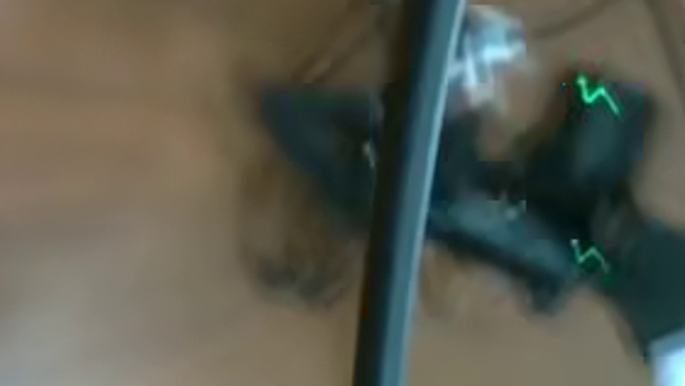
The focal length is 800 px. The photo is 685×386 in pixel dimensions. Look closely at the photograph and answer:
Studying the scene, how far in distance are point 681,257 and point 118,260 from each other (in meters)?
0.29

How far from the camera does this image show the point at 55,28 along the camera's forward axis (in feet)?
1.12

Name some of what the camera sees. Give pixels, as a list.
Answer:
- cable [395, 216]

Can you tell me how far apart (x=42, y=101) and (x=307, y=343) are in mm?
372

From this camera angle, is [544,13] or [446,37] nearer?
[446,37]

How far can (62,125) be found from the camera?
35.1 cm

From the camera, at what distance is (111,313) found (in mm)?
400

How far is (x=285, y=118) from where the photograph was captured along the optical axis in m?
0.40

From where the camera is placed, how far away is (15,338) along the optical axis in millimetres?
338

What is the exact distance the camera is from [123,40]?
38.4 cm

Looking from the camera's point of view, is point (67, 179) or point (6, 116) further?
point (67, 179)

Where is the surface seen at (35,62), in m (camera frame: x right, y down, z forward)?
(-0.124, -0.052, 0.333)

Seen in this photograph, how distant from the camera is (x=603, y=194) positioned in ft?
1.44

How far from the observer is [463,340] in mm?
857

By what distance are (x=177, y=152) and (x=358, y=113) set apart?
0.10 meters

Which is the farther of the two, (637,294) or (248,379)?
(248,379)

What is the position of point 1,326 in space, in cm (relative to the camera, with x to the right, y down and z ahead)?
(-14.2, 5.6, 33.0)

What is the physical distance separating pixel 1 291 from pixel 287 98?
6.26 inches
